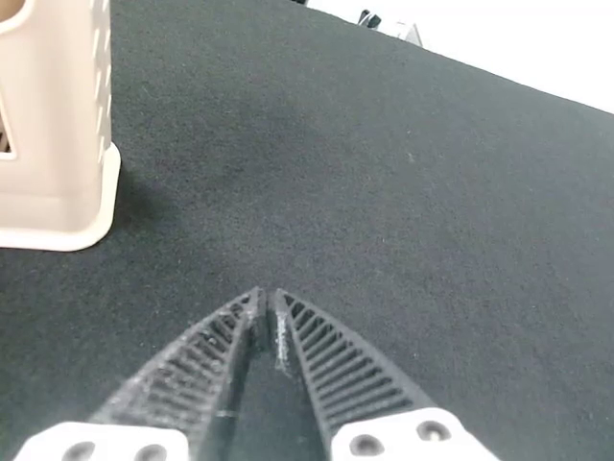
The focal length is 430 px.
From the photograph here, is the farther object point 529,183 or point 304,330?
point 529,183

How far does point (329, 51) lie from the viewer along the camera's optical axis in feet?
1.076

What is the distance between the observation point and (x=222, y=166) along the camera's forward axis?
0.772ft

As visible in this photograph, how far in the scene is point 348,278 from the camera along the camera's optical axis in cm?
21.9

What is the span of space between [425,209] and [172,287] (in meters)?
0.154

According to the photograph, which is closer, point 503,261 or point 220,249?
point 220,249

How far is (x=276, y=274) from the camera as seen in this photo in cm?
20.9

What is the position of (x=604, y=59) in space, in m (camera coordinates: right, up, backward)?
(0.525, 0.285, -0.751)

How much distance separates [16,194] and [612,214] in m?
0.367

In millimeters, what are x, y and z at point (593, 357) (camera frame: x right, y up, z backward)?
(159, -73, -238)

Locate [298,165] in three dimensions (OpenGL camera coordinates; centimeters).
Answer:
(-0.1, 3.4, -25.3)

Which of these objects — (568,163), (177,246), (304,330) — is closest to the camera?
(304,330)

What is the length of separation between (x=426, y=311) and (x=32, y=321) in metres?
0.175

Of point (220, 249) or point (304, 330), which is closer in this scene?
point (304, 330)

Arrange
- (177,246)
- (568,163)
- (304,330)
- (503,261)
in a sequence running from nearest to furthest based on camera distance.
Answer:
(304,330), (177,246), (503,261), (568,163)

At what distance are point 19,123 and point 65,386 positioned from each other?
9.2 centimetres

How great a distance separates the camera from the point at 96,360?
0.542 feet

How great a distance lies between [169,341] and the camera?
17.6 centimetres

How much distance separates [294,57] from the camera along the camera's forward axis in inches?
12.23

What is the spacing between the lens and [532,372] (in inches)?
8.69

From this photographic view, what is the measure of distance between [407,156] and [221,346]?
216mm

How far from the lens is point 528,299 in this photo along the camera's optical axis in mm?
248

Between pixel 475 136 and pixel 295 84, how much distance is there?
13.8 centimetres
